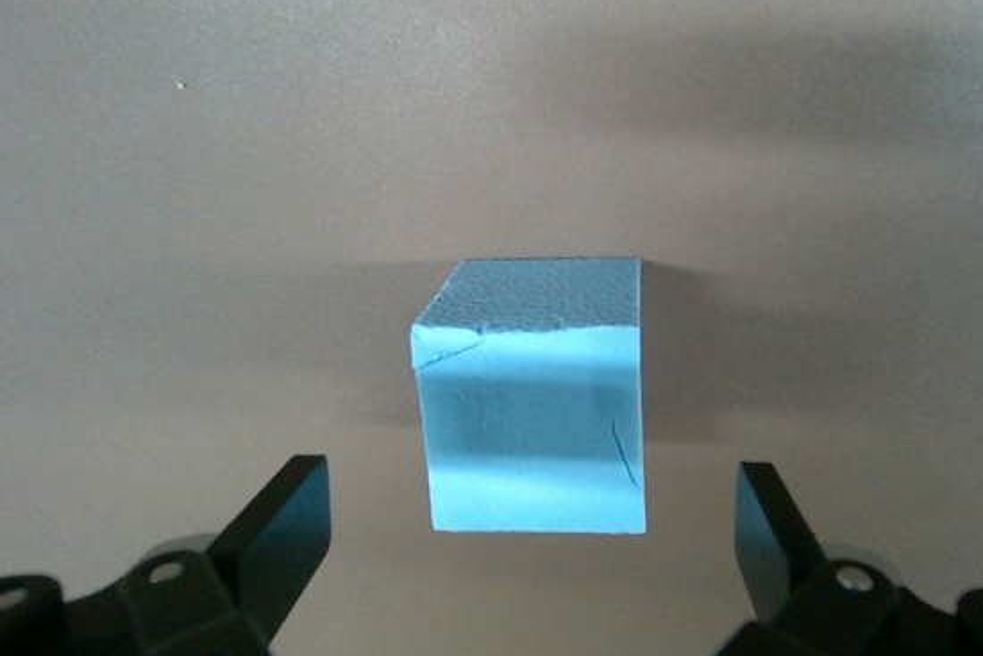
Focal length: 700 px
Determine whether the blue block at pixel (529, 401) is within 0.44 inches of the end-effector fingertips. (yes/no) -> no
